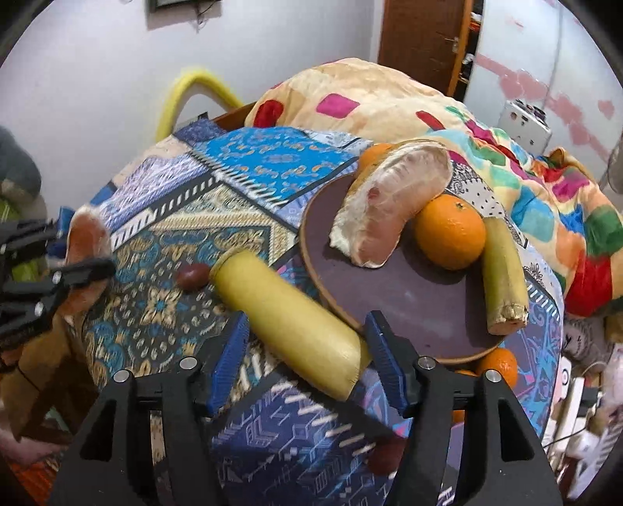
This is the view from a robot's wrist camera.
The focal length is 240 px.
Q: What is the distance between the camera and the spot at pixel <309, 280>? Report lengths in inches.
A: Around 6.6in.
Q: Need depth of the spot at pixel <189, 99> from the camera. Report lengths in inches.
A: Around 36.5in.
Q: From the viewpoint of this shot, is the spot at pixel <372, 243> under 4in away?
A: No.
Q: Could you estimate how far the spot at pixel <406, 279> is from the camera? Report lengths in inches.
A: Around 6.5in.
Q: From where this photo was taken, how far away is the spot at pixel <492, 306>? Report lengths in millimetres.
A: Around 115mm.
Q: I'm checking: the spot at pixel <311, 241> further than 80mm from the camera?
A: Yes.
